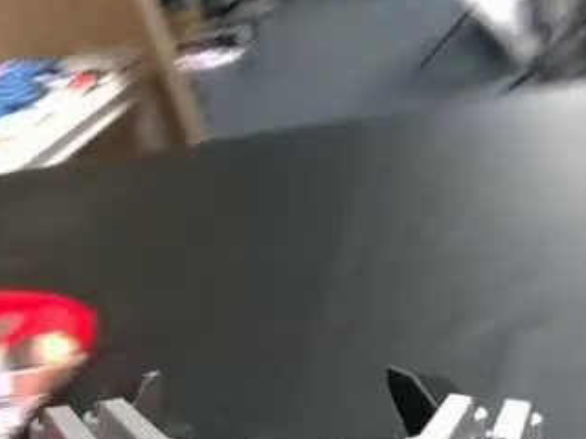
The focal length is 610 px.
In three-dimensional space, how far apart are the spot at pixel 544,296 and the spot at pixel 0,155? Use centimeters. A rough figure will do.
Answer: 88 cm
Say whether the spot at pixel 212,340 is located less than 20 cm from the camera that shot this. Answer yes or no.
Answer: No
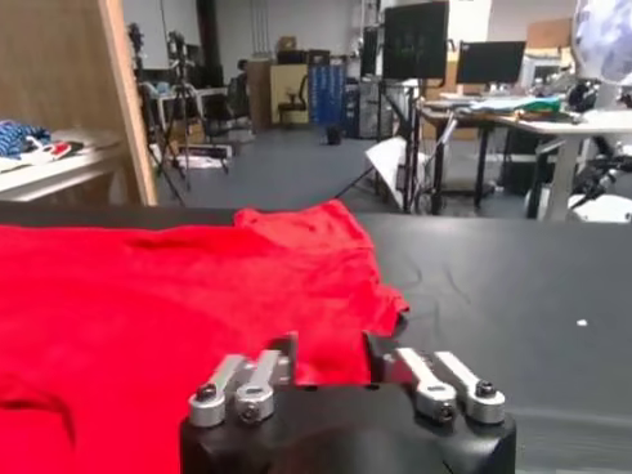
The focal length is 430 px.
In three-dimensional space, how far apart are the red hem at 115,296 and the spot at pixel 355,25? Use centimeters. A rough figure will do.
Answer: 727 cm
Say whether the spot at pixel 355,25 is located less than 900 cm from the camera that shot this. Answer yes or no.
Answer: Yes
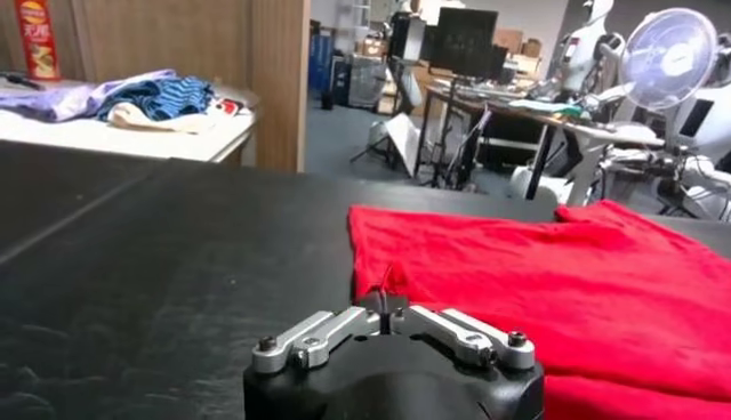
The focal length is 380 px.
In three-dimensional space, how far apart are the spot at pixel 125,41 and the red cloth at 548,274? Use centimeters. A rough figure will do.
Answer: 134 cm
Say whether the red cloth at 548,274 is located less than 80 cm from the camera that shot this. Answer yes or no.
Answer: Yes
